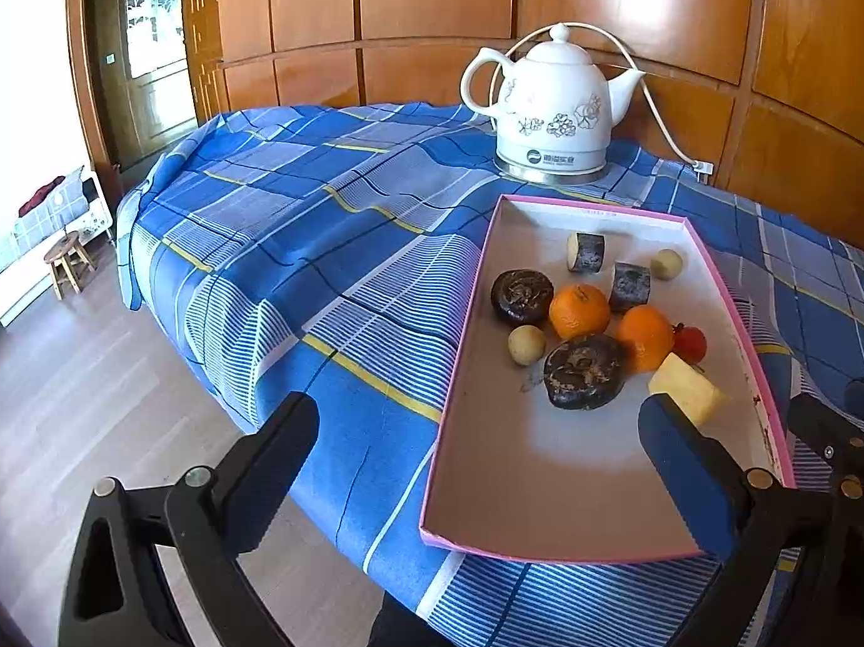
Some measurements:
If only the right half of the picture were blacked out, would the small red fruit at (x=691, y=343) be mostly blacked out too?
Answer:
yes
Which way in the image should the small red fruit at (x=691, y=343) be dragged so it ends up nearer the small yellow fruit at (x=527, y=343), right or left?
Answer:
left
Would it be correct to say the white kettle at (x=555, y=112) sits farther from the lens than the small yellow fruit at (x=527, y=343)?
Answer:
yes
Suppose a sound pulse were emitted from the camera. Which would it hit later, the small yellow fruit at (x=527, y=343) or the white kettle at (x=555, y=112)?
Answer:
the white kettle
